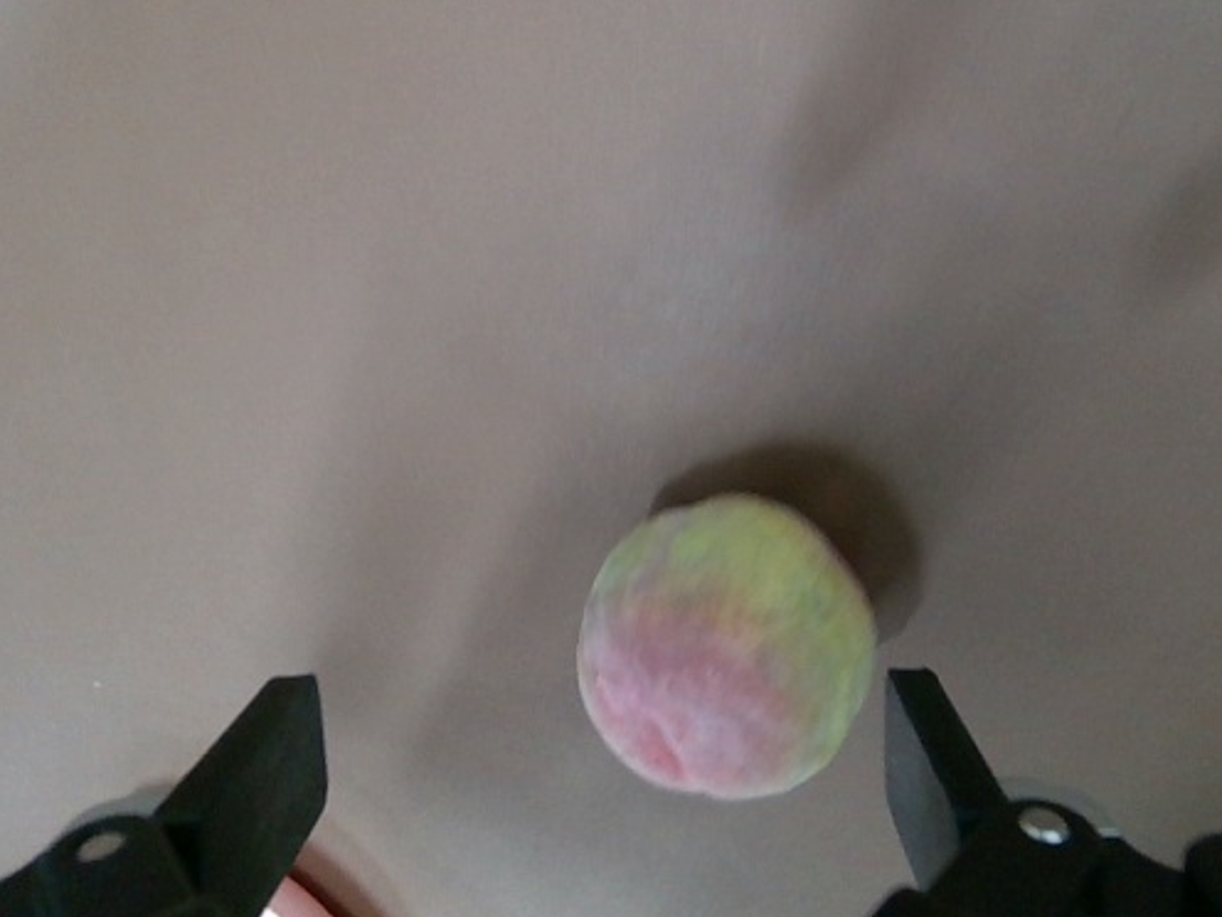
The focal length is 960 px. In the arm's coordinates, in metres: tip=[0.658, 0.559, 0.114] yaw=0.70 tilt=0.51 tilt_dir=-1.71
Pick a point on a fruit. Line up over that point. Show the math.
Fruit: at (728, 644)
Going straight down, the gripper lands at: (779, 404)
Gap right in the picture ≈ 0.006 m, ignoring height (the point only appears left of the landing spot because of the viewpoint)
Gap up in the picture ≈ -0.031 m
Picture right, in the arm's axes = (cos(yaw), sin(yaw)) = (cos(0.70), sin(0.70)) = (0.765, 0.644)
Picture up, in the arm's axes = (-sin(yaw), cos(yaw)) = (-0.644, 0.765)
Move = gap right × picture right + gap up × picture up = 0.006 × (0.765, 0.644) + (-0.031) × (-0.644, 0.765) = (0.025, -0.020) m
Target = tip + move = (0.658, 0.559) + (0.025, -0.020) = (0.683, 0.539) m
Length of the move = √(0.025² + (-0.020)²) = 0.032 m
Lined up before the move (within 0.02 m)? 0.032 ≥ 0.02, so no
